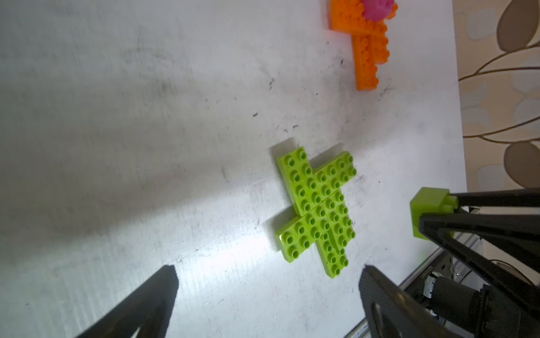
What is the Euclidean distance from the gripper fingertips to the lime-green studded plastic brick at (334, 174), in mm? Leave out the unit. 149
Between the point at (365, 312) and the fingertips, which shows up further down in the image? the point at (365, 312)
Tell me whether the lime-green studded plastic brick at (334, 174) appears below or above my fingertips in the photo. above
